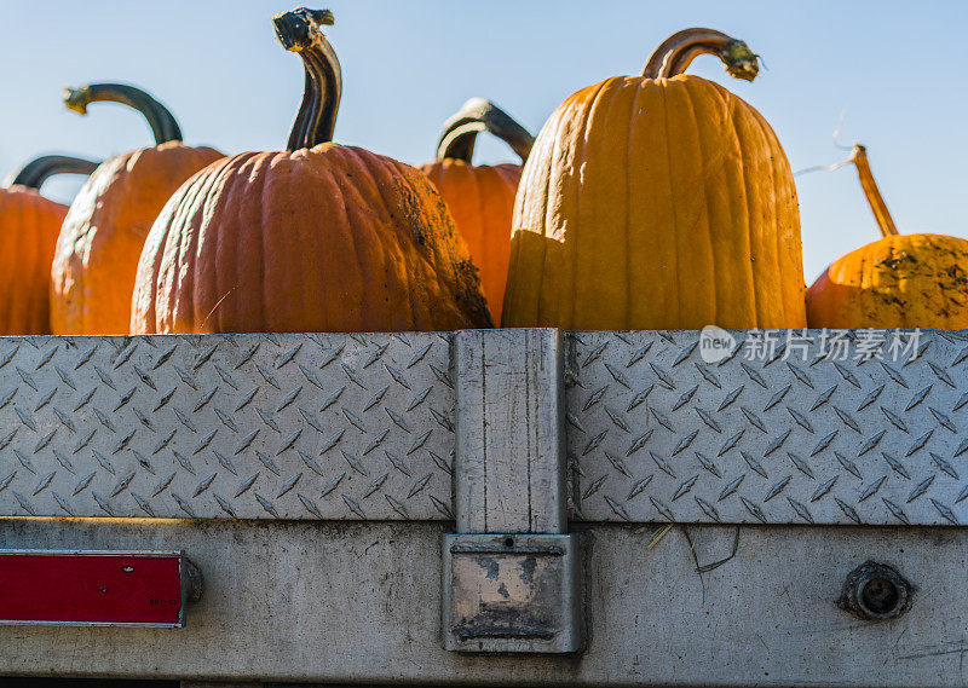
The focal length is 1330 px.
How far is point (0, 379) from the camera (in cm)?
100.6
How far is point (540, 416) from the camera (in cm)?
92.0
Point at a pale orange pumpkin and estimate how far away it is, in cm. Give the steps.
Location: (115, 217)
Opposite edges: (76, 333), (156, 100)
Size in pixels = √((156 - 76)² + (333 - 100)²) = 246 px
Real size ≈ 26.3 cm
Distance = focal length × real size / size in pixels = 1330 × 26.3 / 246 = 142.2 cm
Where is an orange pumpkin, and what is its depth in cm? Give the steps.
Location: (307, 233)
Opposite edges: (145, 243), (453, 226)
Size in pixels = √((453 - 145)² + (243 - 226)²) = 308 px
Real size ≈ 27.4 cm
Distance = focal length × real size / size in pixels = 1330 × 27.4 / 308 = 118.3 cm
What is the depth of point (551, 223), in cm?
120.8
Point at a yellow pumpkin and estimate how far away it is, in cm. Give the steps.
Location: (657, 206)
Opposite edges: (502, 317), (768, 126)
Size in pixels = √((768 - 502)² + (317 - 126)²) = 327 px
Real size ≈ 29.5 cm
Distance = focal length × real size / size in pixels = 1330 × 29.5 / 327 = 120.0 cm
